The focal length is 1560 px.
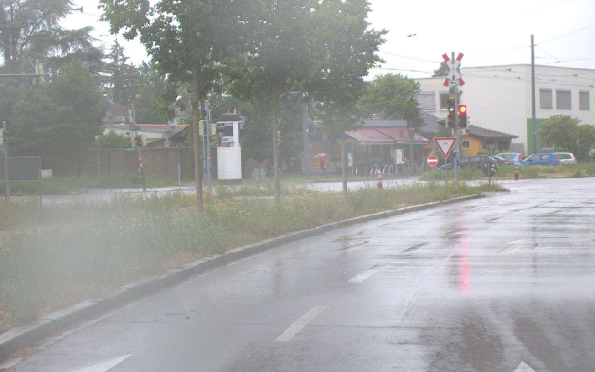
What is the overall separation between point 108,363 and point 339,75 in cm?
2858

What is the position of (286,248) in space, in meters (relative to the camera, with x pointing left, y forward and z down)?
(0.19, 26.11, 1.04)

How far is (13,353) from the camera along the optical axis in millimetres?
11996

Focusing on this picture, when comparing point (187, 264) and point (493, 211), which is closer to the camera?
point (187, 264)

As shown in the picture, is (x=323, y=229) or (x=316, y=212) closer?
(x=323, y=229)

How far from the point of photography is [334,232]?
103 feet

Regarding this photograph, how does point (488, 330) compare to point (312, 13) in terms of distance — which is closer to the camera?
point (488, 330)

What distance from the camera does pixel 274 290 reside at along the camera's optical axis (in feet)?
58.8

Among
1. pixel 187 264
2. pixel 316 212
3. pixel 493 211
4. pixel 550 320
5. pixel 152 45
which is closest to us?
pixel 550 320

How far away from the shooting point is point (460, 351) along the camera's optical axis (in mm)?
12815

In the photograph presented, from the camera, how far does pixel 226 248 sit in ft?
75.3

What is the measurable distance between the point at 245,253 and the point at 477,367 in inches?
448

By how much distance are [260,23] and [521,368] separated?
636 inches

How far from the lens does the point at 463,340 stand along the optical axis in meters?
13.3

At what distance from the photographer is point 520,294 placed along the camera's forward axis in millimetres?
17653

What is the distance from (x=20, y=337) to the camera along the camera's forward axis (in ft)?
42.0

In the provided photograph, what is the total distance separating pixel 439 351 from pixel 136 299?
4.55m

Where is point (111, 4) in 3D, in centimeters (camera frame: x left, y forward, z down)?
(313, 2632, -304)

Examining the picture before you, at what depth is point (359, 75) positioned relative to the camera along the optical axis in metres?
40.5

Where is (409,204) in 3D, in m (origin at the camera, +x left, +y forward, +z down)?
(-3.05, 42.62, 0.51)

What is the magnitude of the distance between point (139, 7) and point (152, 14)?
0.41 metres

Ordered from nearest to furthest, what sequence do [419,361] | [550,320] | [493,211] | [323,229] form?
[419,361]
[550,320]
[323,229]
[493,211]

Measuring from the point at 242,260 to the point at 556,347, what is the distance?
10.1m
